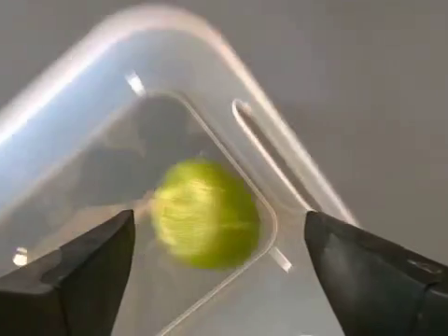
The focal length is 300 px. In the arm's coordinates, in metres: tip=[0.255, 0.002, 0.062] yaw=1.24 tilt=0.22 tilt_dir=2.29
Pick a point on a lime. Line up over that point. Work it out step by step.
Lime: at (205, 214)
Going straight down, the gripper lands at: (207, 198)
Offset right in the picture ~ -0.001 m
Offset up in the picture ~ -0.008 m
Picture right, in the arm's axes = (cos(yaw), sin(yaw)) = (cos(1.24), sin(1.24)) = (0.325, 0.946)
Picture up, in the arm's axes = (-sin(yaw), cos(yaw)) = (-0.946, 0.325)
Move = offset right * picture right + offset up * picture up = -0.001 * (0.325, 0.946) + (-0.008) * (-0.946, 0.325) = (0.007, -0.004) m
Goal = tip + move = (0.255, 0.002) + (0.007, -0.004) = (0.262, -0.002) m
Distance to move = sqrt(0.007**2 + (-0.004)**2) = 0.008 m
Lined up already (within 0.02 m)? 0.008 < 0.02, so yes
